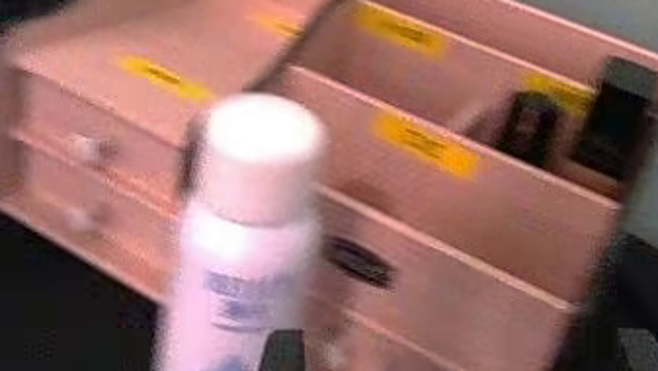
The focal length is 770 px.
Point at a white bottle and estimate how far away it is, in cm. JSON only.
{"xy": [248, 235], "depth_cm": 22.0}
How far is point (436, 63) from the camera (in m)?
0.389
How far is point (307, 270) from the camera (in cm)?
24.0
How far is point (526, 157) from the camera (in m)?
0.344
